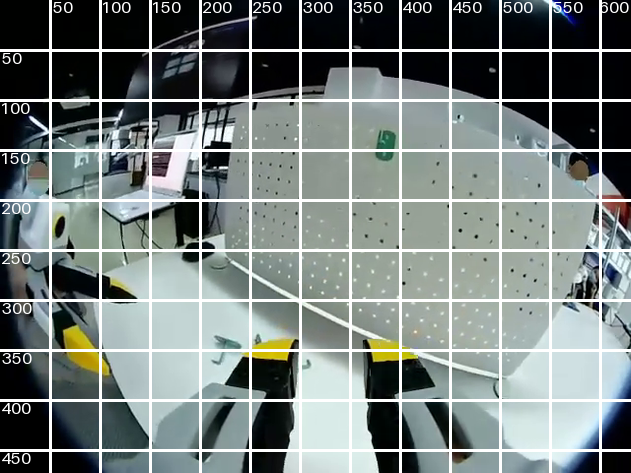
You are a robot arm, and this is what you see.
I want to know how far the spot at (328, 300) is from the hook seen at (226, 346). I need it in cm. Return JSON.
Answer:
{"estimate_cm": 19.8}
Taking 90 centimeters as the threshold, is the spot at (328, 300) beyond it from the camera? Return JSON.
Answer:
{"estimate": false}
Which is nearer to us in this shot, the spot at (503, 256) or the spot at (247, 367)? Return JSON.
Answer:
{"estimate": "spot at (247, 367)"}
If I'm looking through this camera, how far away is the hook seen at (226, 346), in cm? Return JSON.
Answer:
{"estimate_cm": 26.3}
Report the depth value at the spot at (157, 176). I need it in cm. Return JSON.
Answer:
{"estimate_cm": 59.1}
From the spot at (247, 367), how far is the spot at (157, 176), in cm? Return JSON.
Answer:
{"estimate_cm": 88.8}
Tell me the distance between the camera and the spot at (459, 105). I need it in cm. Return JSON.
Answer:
{"estimate_cm": 185.3}
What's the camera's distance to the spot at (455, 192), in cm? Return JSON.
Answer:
{"estimate_cm": 23.1}
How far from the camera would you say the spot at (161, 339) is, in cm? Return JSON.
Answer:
{"estimate_cm": 22.4}
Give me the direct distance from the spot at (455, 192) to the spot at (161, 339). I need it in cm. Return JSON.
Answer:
{"estimate_cm": 48.6}
